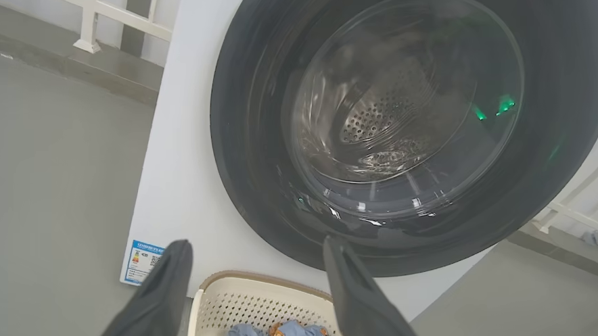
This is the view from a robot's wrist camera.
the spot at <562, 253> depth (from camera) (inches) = 64.5
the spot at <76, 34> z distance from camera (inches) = 43.5
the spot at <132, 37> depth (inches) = 43.0
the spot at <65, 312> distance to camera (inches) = 19.2
